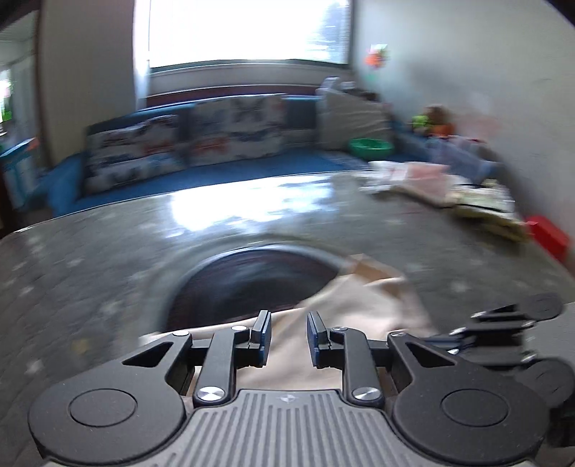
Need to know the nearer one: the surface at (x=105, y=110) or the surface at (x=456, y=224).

surface at (x=456, y=224)

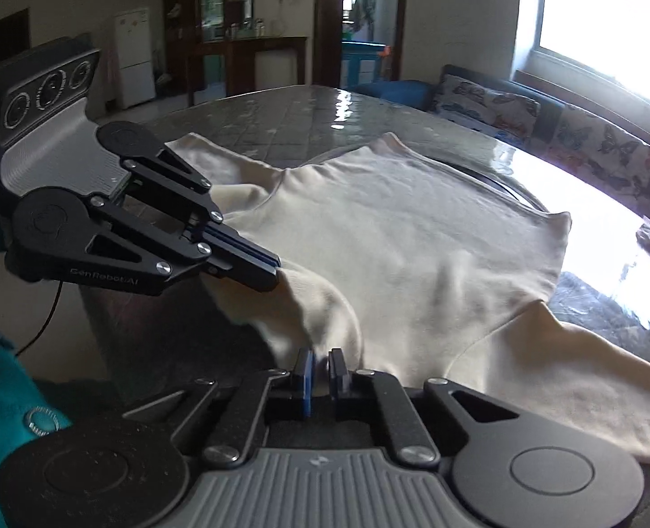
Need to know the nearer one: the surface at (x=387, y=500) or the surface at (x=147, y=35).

surface at (x=387, y=500)

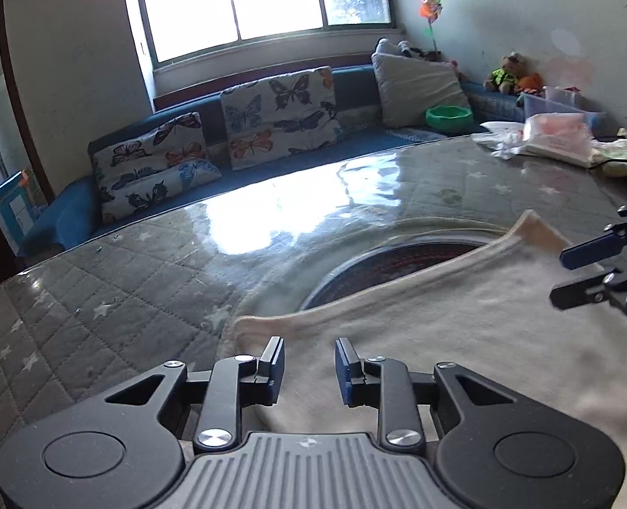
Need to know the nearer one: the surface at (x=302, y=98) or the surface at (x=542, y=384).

surface at (x=542, y=384)

